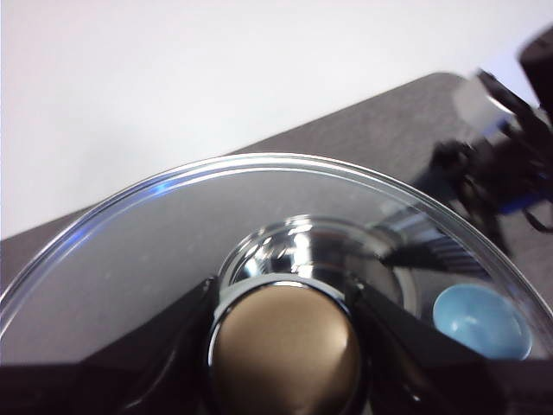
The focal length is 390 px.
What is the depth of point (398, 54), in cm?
102.0
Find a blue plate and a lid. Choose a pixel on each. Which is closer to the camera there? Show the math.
Blue plate: pixel (471, 313), depth ≈ 54.3 cm
Lid: pixel (174, 231), depth ≈ 19.4 cm
Comparison: 19.4 < 54.3
Answer: lid
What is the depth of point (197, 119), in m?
0.839
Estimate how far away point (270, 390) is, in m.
0.092
